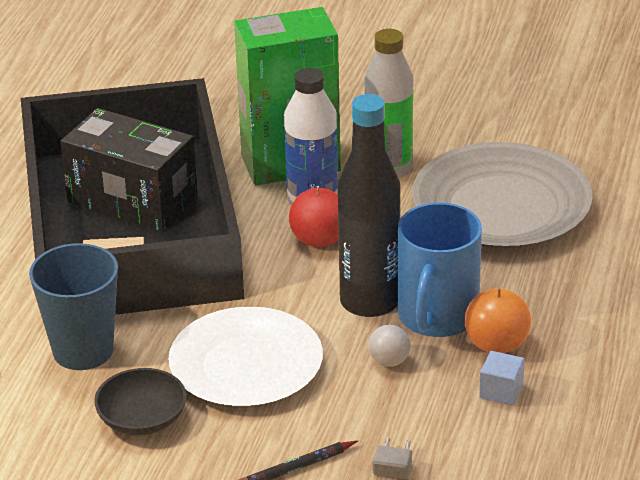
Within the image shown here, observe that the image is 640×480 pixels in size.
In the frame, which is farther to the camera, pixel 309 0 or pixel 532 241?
pixel 309 0

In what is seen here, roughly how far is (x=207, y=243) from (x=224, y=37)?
51.7 centimetres

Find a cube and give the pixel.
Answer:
(501, 378)

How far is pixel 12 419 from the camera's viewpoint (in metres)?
1.887

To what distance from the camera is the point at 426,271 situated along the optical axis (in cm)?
190.6

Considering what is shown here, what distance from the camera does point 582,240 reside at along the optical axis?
2090 millimetres

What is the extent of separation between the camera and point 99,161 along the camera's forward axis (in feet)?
6.889

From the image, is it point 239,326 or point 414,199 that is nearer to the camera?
point 239,326

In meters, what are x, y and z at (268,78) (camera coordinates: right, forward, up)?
(-0.053, 2.105, 0.168)

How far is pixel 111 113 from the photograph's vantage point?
7.054 feet

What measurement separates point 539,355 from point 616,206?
0.859 feet

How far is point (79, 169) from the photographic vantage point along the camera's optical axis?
83.52 inches

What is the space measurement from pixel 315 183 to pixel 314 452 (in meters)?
0.385

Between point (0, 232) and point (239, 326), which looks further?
point (0, 232)

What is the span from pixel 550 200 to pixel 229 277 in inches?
14.48

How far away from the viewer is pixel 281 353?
1949 millimetres

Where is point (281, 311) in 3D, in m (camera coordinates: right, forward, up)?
(-0.038, 1.984, -0.070)

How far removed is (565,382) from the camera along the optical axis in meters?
1.912

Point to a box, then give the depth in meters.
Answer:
(129, 169), 2.084 meters
